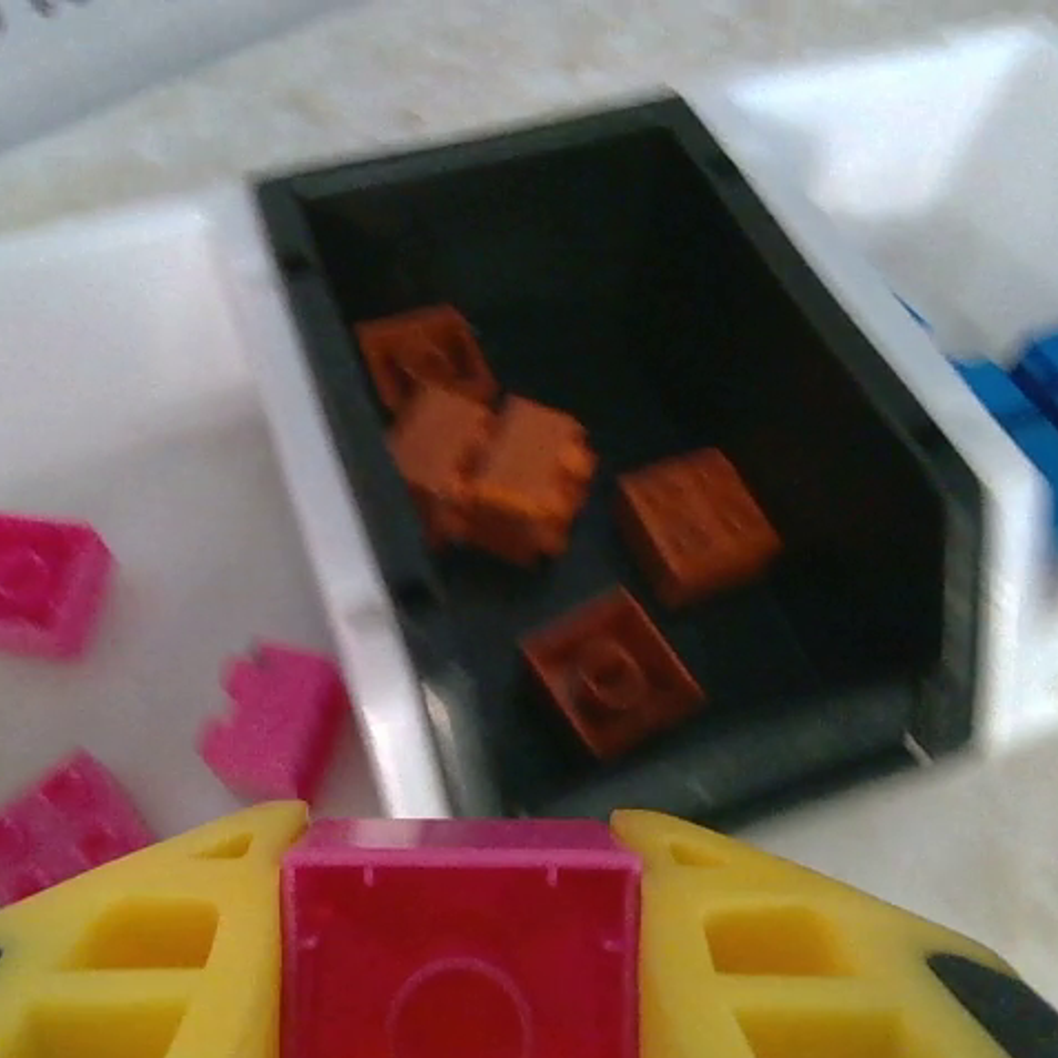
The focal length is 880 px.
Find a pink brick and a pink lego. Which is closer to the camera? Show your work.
Pink brick: pixel (29, 586), depth ≈ 22.1 cm
Pink lego: pixel (444, 941), depth ≈ 6.5 cm
Comparison: 6.5 < 22.1
Answer: pink lego
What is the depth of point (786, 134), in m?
0.250
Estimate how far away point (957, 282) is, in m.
0.302
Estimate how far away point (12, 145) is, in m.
0.354
